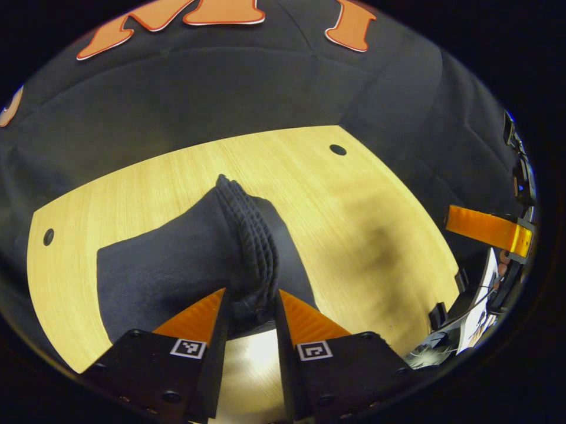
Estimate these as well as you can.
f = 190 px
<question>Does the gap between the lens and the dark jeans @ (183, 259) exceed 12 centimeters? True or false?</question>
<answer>true</answer>
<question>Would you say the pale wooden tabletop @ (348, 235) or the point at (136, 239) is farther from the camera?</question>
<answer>pale wooden tabletop @ (348, 235)</answer>
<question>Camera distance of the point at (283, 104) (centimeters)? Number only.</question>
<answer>41.8</answer>
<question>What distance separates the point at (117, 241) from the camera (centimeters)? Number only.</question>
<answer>23.6</answer>
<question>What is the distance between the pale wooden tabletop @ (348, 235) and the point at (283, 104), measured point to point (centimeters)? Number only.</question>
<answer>39.1</answer>
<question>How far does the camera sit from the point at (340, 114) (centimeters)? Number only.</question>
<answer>53.0</answer>
